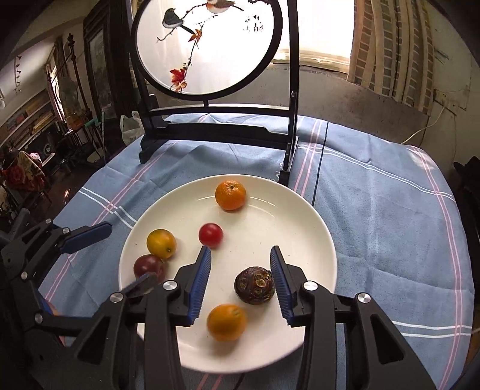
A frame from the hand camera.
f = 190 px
Question: In image coordinates where y increases downward, which object has the bigger y value: the dark red fruit at (149, 266) or the mandarin at (230, 194)?
Answer: The dark red fruit.

Question: If the two objects were slid sideways until they lined up along the camera's line of sight, which would block the other from view, the orange fruit at (226, 322) or the yellow fruit at (161, 243)?
Answer: The orange fruit.

Question: If the robot collected items in top-down order as shown in the photo, which of the mandarin at (230, 194) or the brown wrinkled fruit at (254, 285) would be collected later?
Answer: The brown wrinkled fruit.

Question: Would it be wrong to deny that the yellow fruit at (161, 243) is to the right of the brown wrinkled fruit at (254, 285), from the camera's perspective?
Answer: No.

Question: Would the orange fruit at (226, 322) have to move leftward in the image to sit directly above or below the dark red fruit at (149, 266)?
Answer: Yes.

Question: Moving a pointer leftward across the image, is the dark red fruit at (149, 266) reached after the orange fruit at (226, 322)?
Answer: Yes.

